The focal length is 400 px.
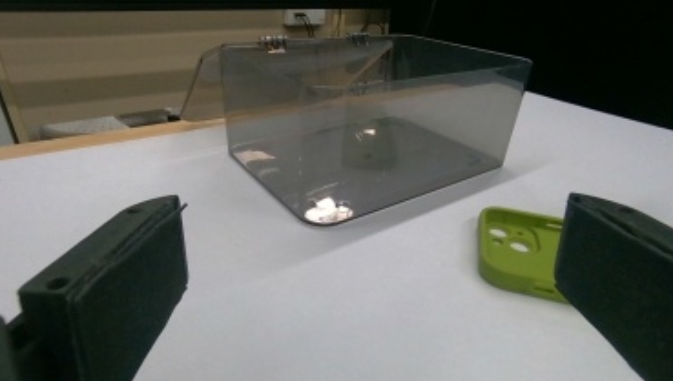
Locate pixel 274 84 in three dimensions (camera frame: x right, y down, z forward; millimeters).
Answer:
(-40, -69, 255)

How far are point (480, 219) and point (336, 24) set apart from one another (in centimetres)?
153.1

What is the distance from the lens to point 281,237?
0.264 m

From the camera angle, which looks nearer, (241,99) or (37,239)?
(37,239)

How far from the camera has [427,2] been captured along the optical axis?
1456mm

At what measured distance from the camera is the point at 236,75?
30.5 cm

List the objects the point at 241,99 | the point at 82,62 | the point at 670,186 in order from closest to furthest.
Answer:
1. the point at 241,99
2. the point at 670,186
3. the point at 82,62

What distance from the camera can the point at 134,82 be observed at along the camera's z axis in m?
1.323

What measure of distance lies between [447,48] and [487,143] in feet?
0.402

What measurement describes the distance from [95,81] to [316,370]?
1.390m

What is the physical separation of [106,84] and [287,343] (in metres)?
1.377

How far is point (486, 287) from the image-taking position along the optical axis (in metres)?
0.233

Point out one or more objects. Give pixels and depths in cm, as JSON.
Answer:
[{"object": "box", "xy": [369, 123], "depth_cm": 25.5}, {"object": "case", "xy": [524, 250], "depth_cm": 26.5}]

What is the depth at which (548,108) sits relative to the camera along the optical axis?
0.577 metres

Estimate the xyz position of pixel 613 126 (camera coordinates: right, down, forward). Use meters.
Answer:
(0.359, -0.083, 0.517)

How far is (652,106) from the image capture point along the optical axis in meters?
1.159

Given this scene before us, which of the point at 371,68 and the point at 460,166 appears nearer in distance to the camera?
the point at 460,166

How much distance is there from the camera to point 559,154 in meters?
0.423
